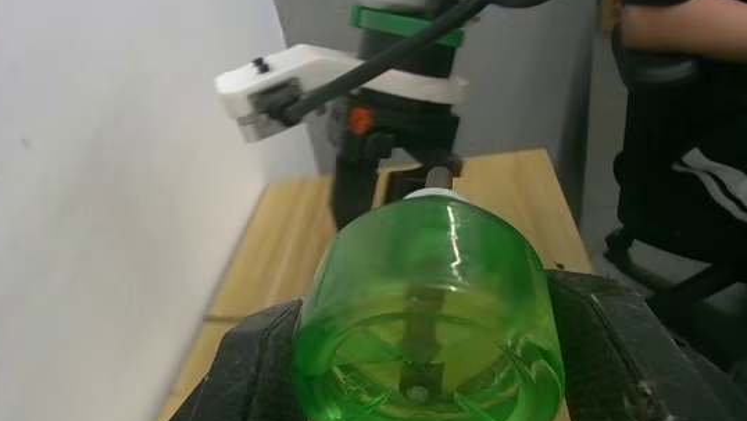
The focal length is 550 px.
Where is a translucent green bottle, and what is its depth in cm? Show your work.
Location: (428, 359)
Edges: (293, 362), (552, 312)
Apparent size = √((552 − 293)² + (362 − 312)²) = 264 px
Real size ≈ 4.1 cm
Distance = focal length × real size / apparent size = 550 × 4.1 / 264 = 8.5 cm
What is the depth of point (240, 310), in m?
0.396
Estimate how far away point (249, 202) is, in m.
0.507
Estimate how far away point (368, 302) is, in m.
0.078
